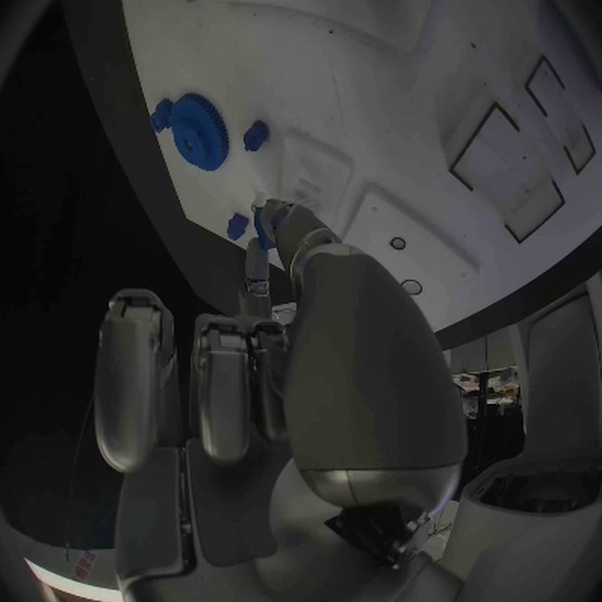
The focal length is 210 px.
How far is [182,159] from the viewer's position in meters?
0.185

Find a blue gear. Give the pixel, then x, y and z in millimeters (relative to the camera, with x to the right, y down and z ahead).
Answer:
(198, 124), at (-83, -116, 129)

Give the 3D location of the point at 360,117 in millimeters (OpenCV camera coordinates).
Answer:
(38, -90, 102)

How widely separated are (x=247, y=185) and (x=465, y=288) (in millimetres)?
226

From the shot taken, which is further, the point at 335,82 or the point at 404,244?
the point at 404,244

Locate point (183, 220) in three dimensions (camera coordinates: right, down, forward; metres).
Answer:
(-0.201, -0.112, 0.303)

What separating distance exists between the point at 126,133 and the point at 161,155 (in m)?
0.075

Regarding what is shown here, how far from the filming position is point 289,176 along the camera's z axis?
0.151m

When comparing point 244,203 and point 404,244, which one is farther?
point 244,203

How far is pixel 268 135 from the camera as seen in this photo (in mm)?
135

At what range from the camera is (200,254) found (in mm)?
391

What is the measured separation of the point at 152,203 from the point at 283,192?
0.307 metres

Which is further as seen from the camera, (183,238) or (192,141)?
(183,238)

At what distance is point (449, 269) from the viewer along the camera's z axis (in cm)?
14.8

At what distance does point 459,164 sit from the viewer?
0.260 feet

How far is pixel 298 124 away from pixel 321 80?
0.032 meters

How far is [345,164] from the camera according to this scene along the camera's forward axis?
0.416ft

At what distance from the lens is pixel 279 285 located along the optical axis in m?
0.335

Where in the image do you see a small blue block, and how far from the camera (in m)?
[257, 135], 0.126 m
